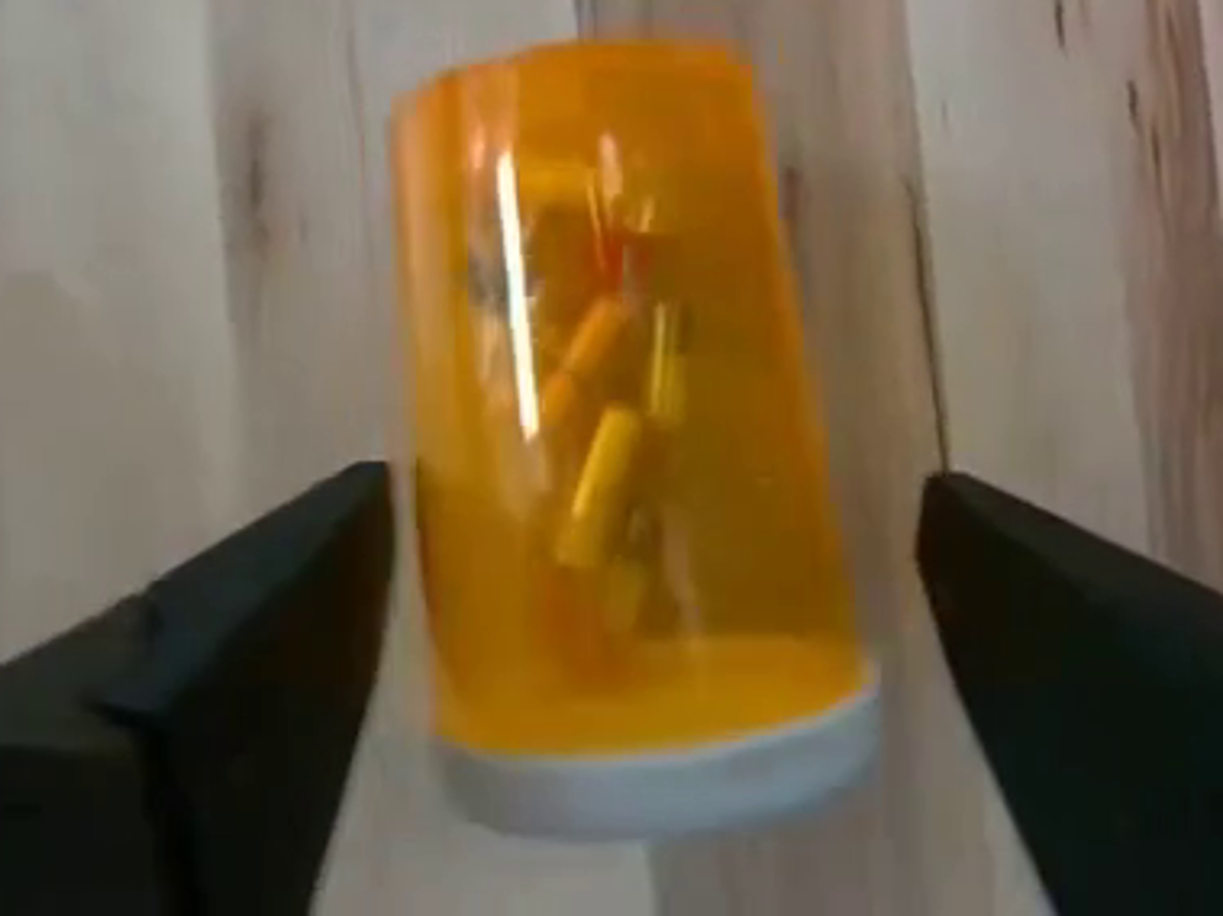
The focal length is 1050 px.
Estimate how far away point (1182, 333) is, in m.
0.14
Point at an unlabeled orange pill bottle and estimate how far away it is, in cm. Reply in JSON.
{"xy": [653, 669], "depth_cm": 9.2}
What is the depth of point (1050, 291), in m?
0.14
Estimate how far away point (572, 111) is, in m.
0.10
